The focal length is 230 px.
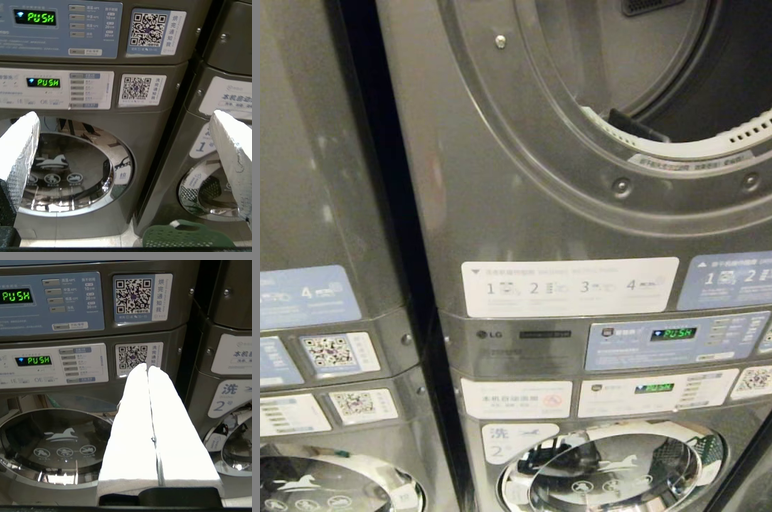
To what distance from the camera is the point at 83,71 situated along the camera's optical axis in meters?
0.478

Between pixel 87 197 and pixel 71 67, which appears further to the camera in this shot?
pixel 87 197

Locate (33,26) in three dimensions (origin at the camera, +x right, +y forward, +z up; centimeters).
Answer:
(-16.5, 39.7, 17.9)

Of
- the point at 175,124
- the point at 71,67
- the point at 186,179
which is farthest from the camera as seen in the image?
the point at 186,179

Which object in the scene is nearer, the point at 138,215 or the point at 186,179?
the point at 186,179

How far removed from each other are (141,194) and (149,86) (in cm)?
65.5

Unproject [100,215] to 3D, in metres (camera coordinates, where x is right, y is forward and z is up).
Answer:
(-0.115, 0.992, -0.389)

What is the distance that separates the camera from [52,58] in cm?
44.6

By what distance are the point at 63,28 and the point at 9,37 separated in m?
0.102

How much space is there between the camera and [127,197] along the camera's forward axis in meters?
0.923

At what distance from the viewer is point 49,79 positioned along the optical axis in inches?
18.89

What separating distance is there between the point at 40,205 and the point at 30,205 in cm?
3.9

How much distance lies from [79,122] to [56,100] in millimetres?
93

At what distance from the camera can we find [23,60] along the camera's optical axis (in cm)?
44.1

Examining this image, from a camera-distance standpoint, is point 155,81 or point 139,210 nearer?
point 155,81

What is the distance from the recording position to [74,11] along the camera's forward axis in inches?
15.35

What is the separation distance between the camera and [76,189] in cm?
83.4

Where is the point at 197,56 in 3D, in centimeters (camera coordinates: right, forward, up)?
(16.8, 56.1, 16.7)

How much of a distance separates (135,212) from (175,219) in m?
0.239

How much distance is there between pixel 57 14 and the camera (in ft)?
1.275

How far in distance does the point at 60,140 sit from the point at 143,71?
310 mm

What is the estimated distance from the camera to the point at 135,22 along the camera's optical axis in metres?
0.425

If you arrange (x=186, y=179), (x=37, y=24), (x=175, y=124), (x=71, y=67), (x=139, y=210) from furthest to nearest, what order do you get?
(x=139, y=210) → (x=186, y=179) → (x=175, y=124) → (x=71, y=67) → (x=37, y=24)
